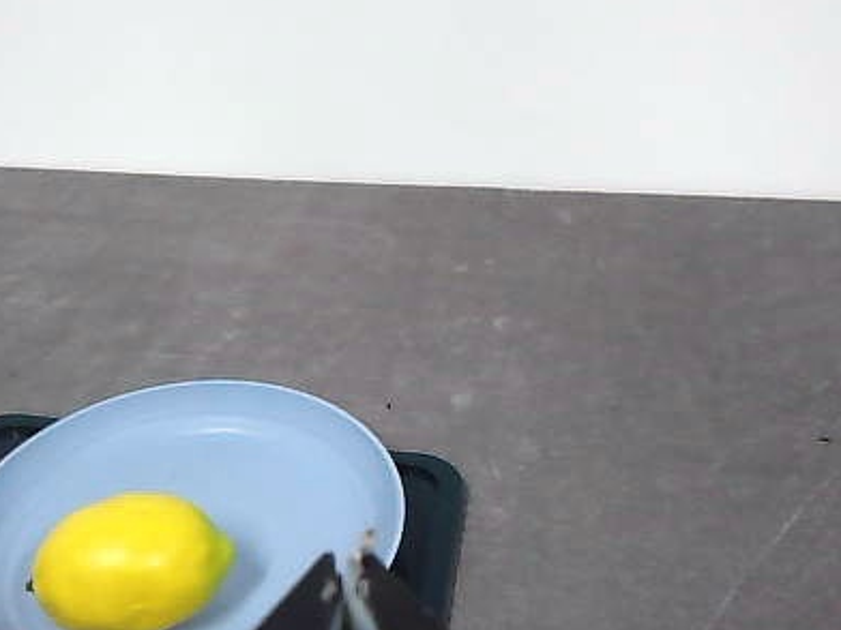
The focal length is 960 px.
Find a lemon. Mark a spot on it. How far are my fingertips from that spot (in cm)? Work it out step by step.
Where the fingertips would meet: pixel (355, 623), depth ≈ 12.3 cm
Lemon: pixel (129, 562), depth ≈ 37.7 cm
Forward = object depth − fingertip depth = 37.7 − 12.3 = 25.4 cm
Right of the fingertips ≈ -8.6 cm
Down from the fingertips ≈ 3.7 cm
Distance = √(forward² + right² + down²) = √(25.4² + (-8.6)² + 3.7²) = 27.1 cm
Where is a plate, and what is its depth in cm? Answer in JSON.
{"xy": [245, 448], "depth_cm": 49.6}
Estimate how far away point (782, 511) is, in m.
0.47
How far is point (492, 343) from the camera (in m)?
0.59
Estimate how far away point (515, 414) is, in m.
0.54
